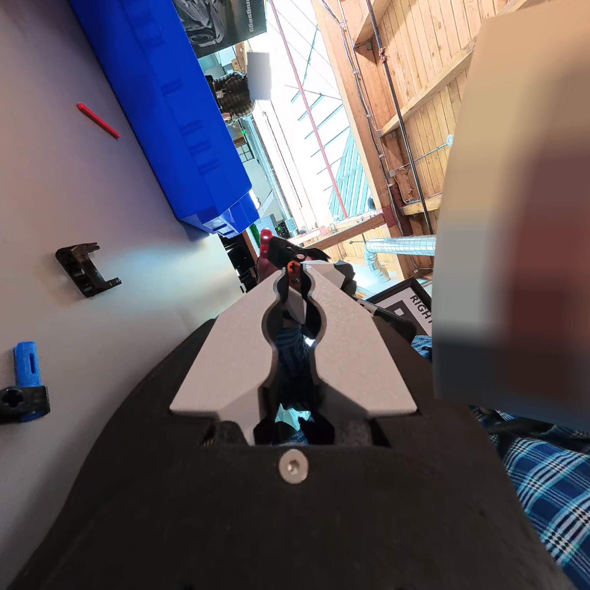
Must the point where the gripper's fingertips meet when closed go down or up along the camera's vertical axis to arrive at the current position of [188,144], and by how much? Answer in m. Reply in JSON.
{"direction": "up", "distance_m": 0.161}

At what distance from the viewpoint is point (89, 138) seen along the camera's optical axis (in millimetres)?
186

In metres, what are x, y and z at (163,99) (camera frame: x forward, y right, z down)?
(0.283, -0.151, -0.223)

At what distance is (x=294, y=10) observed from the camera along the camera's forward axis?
14.800 ft

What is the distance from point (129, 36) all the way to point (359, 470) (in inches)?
17.13

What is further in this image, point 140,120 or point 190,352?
point 140,120

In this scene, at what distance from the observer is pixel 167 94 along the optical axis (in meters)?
0.28

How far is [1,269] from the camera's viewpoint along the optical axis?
0.09 m

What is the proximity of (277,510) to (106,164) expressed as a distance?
0.25 metres

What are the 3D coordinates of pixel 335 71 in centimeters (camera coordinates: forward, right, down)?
(373.6, 60.5, -337.4)

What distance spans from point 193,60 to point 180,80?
0.079ft

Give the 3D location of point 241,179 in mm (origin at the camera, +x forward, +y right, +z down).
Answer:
(297, -64, -139)

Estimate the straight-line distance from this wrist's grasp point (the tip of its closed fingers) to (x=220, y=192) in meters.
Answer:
0.21

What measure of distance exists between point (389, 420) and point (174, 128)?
0.36 m

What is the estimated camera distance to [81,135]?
0.18 m

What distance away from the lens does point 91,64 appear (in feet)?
0.84

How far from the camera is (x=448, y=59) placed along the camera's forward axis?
2676 mm

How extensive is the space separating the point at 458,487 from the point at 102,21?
1.539 feet

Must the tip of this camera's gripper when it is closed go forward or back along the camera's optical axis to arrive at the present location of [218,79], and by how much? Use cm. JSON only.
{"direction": "forward", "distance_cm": 145.8}

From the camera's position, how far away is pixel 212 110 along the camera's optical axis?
0.931ft

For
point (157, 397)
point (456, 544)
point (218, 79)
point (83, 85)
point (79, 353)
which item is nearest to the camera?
point (456, 544)

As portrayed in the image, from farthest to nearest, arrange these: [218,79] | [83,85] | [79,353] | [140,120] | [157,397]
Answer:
[218,79], [140,120], [83,85], [79,353], [157,397]

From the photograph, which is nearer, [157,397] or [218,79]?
[157,397]

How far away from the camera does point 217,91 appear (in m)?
1.54

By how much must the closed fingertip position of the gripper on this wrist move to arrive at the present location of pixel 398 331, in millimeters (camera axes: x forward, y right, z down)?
(113, 111, 54)

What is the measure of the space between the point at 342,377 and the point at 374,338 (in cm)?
2.1

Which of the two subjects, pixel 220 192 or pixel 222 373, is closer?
pixel 222 373
